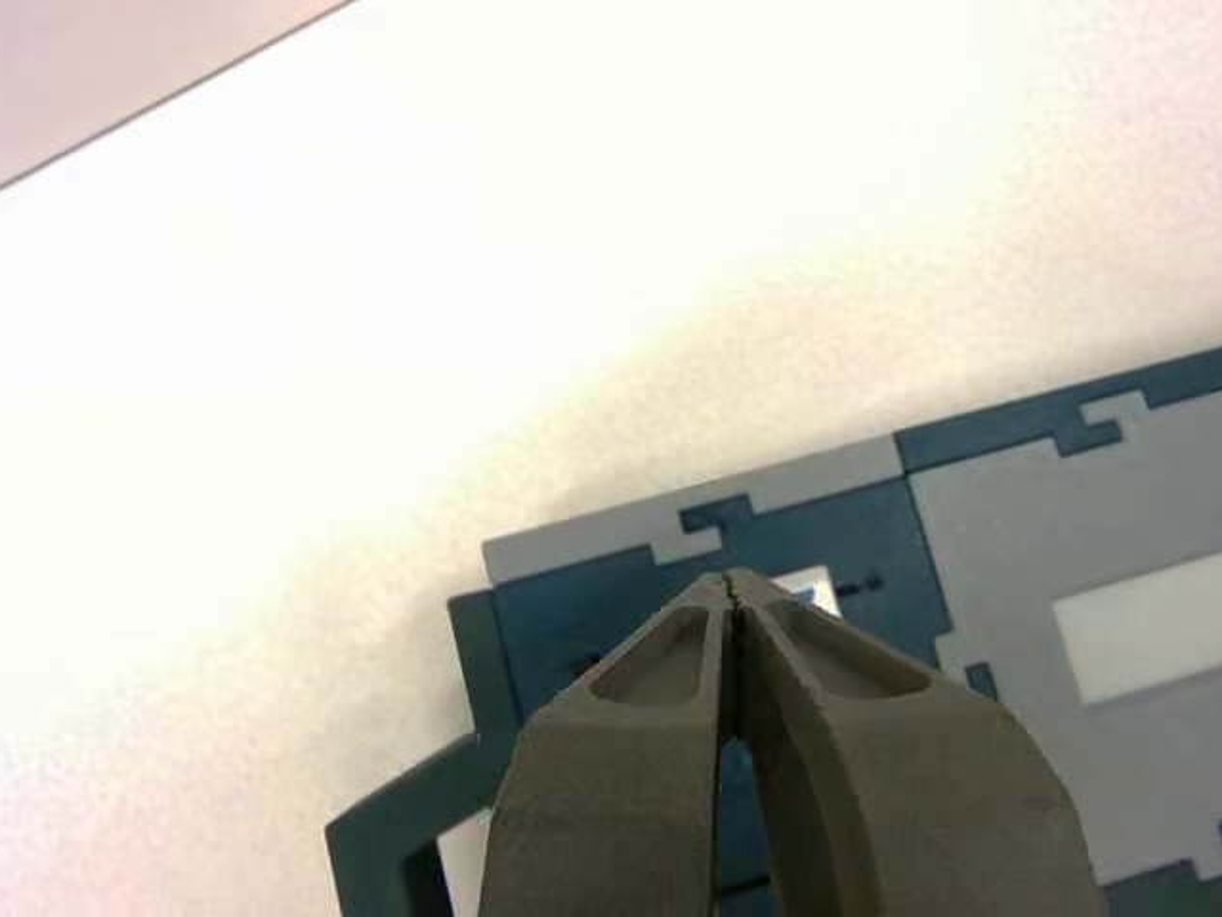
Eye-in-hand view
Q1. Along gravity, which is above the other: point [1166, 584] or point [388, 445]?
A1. point [1166, 584]

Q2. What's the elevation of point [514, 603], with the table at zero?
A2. about 3.4 in

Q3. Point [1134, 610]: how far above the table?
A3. about 3.4 in

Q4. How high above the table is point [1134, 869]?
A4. about 3.4 in

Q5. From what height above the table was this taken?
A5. about 10.9 in

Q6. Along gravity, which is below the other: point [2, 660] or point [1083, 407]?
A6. point [2, 660]

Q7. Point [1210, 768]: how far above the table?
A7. about 3.4 in

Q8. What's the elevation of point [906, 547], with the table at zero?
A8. about 3.4 in

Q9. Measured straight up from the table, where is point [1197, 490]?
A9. about 3.4 in

